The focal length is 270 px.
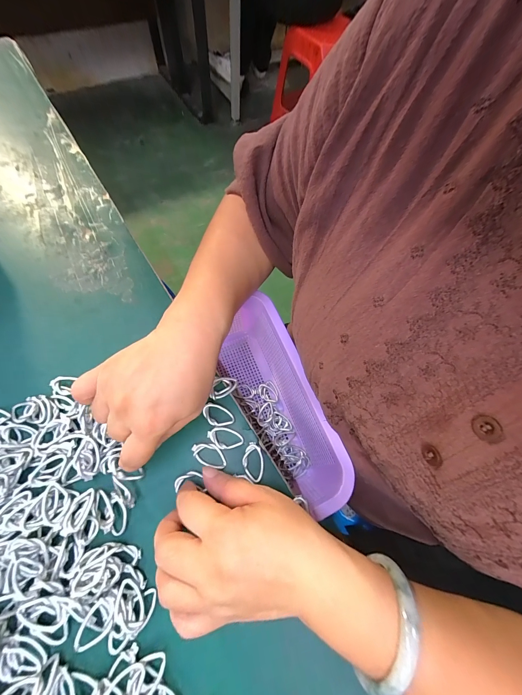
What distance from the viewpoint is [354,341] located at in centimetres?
18.5

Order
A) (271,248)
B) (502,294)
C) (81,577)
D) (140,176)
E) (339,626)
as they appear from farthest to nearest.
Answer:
(140,176), (271,248), (81,577), (339,626), (502,294)

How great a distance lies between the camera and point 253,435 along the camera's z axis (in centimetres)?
25.4

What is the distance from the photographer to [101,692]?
0.182 m

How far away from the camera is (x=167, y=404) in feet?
0.634

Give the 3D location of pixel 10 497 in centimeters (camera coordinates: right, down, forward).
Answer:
(-20.8, 12.4, 22.2)

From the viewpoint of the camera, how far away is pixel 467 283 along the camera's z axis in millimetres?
145

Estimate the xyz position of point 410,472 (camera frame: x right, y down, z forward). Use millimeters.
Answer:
(102, 85, 182)

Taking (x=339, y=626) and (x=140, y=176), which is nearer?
(x=339, y=626)

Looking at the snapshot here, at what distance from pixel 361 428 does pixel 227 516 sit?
0.369 ft

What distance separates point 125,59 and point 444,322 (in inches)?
90.52

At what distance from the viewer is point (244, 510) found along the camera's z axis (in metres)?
0.182

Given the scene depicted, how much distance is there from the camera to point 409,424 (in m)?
0.179

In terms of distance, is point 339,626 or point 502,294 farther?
point 339,626

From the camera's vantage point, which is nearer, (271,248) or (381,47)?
(381,47)

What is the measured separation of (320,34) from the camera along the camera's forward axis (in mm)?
1264

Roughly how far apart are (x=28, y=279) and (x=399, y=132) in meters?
0.378

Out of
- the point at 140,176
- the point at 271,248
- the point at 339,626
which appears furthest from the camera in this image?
the point at 140,176

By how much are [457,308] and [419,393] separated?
0.186ft

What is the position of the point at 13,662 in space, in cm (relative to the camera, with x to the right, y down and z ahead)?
(-17.2, 21.9, 18.6)

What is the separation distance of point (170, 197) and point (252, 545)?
5.225 feet

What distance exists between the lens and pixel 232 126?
160.1 centimetres

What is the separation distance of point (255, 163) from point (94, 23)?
1.853 metres
